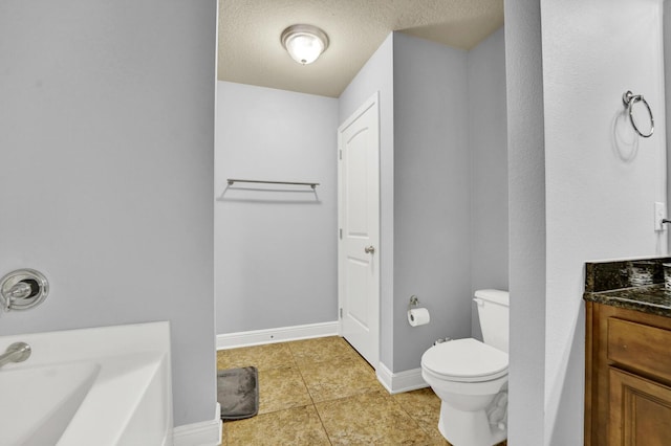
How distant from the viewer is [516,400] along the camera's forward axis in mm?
1051

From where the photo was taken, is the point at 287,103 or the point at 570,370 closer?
the point at 570,370

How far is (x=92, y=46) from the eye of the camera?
124 centimetres

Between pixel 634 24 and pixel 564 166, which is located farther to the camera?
pixel 634 24

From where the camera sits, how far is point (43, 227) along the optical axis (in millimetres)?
1188

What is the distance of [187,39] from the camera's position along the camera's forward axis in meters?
1.36

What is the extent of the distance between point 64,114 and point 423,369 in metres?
1.91

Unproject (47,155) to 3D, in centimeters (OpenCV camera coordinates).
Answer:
(-115, -27, 119)

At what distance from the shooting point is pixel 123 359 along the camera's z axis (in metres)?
1.16

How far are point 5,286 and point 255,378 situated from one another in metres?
1.48

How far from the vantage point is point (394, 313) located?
6.45 ft

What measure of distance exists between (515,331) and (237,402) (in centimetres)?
163

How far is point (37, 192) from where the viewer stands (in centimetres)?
118

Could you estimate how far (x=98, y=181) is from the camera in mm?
1250

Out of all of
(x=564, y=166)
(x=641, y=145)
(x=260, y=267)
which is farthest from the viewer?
(x=260, y=267)

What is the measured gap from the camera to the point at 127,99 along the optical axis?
128 centimetres

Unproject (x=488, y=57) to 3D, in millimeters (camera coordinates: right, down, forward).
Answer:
(1042, -1135, 2047)

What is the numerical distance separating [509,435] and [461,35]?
90.0 inches

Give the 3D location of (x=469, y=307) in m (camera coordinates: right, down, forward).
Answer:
(0.97, 0.61, 2.17)

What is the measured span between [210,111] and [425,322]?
5.70 ft

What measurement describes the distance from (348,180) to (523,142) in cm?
182

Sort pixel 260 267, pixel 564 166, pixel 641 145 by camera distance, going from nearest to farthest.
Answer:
pixel 564 166 → pixel 641 145 → pixel 260 267

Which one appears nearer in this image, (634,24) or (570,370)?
(570,370)
